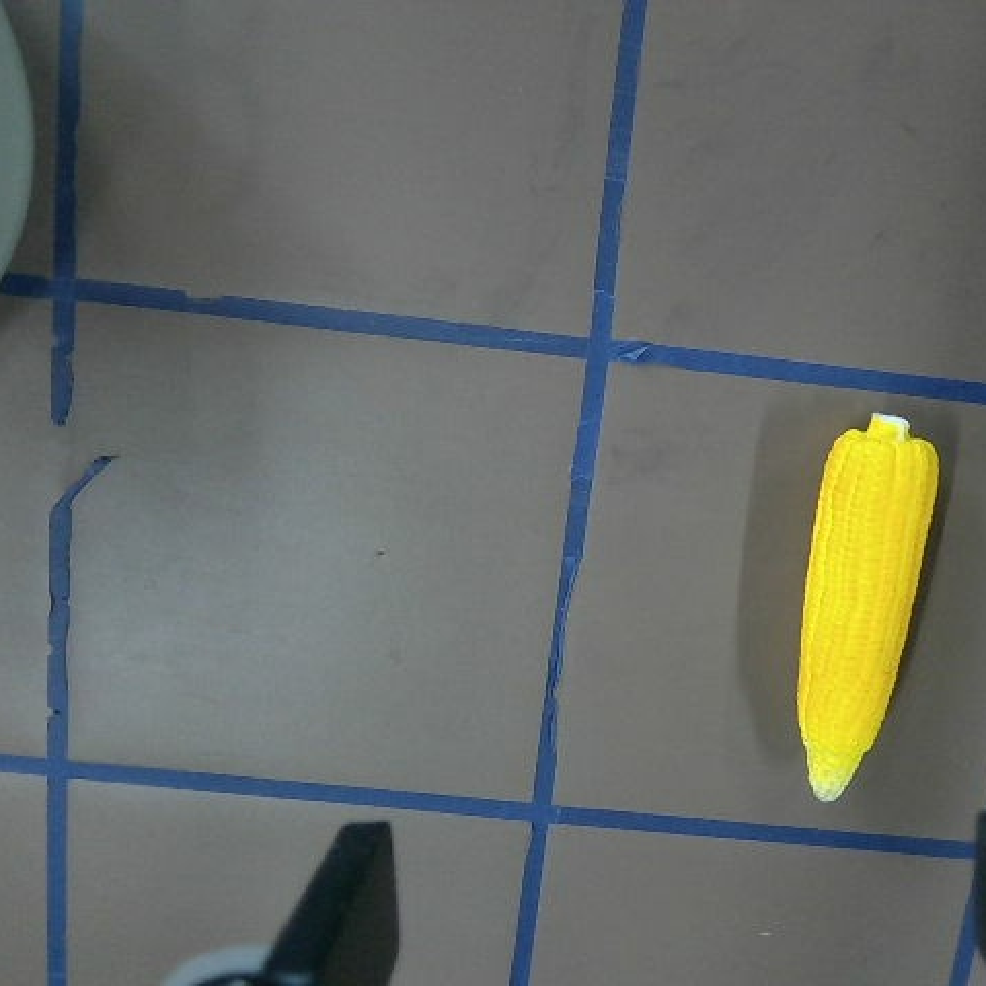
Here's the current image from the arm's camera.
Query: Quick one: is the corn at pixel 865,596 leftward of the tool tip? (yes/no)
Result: no
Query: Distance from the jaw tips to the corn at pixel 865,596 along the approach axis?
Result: Approx. 27 centimeters.
